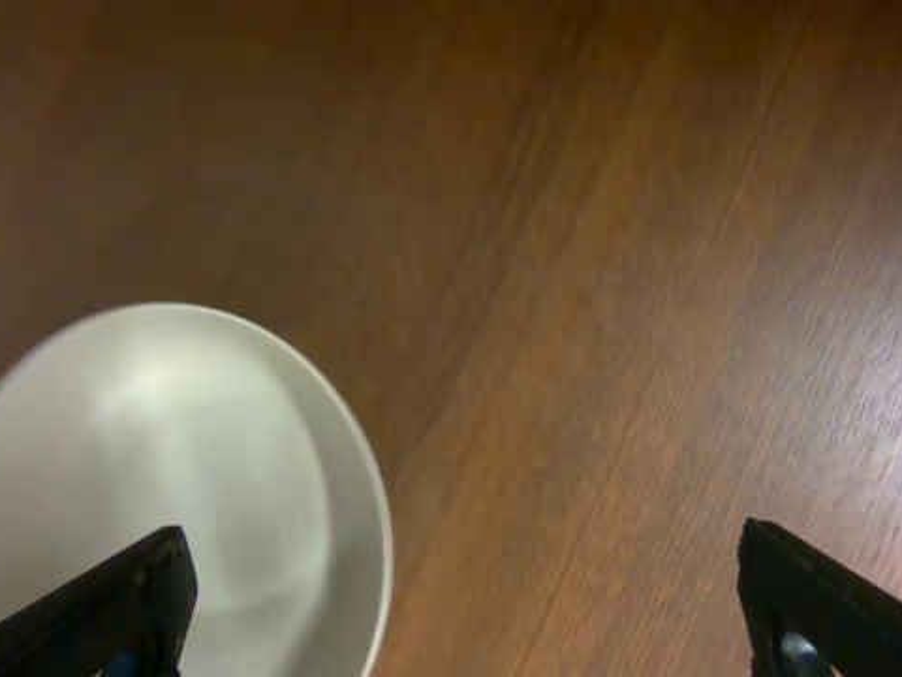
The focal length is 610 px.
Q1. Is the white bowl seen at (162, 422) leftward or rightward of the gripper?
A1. left

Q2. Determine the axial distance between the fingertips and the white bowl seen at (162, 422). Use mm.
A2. 180 mm

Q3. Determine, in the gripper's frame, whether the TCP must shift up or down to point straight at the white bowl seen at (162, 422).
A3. down

